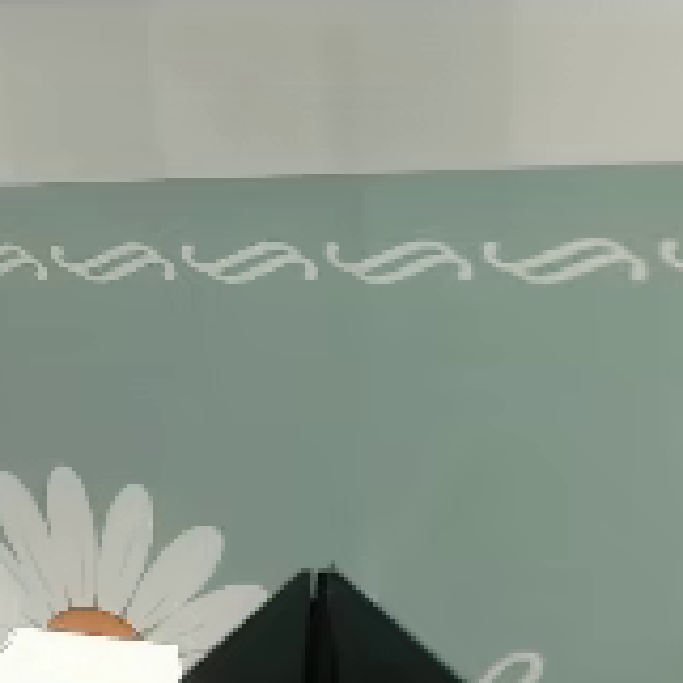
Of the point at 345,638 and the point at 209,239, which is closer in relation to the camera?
the point at 345,638

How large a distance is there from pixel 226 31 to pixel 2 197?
0.247ft

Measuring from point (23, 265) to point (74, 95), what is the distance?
47 millimetres

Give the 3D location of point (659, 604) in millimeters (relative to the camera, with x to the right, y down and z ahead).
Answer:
(75, 62, 229)

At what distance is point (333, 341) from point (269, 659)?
10.2 cm

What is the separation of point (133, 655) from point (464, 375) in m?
0.13

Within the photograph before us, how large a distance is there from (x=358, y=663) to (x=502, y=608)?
106 millimetres

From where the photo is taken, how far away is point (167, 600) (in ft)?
0.89

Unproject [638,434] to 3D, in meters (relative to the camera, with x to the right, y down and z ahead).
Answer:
(0.067, 0.021, 0.220)

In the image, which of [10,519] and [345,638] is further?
[10,519]

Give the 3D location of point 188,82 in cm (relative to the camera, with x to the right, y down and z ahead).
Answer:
(-3.5, -5.9, 22.4)

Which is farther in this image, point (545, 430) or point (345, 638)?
point (545, 430)

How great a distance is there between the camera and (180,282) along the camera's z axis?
0.24m

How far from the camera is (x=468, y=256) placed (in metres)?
0.22

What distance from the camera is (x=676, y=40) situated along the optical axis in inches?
7.65

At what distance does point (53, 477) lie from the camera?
0.890ft

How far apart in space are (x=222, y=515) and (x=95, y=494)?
0.127 feet

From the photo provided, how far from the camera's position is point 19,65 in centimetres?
23.5

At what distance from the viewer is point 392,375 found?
23.3 centimetres

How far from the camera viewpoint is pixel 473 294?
0.22 metres

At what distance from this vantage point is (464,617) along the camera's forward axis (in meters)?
0.25
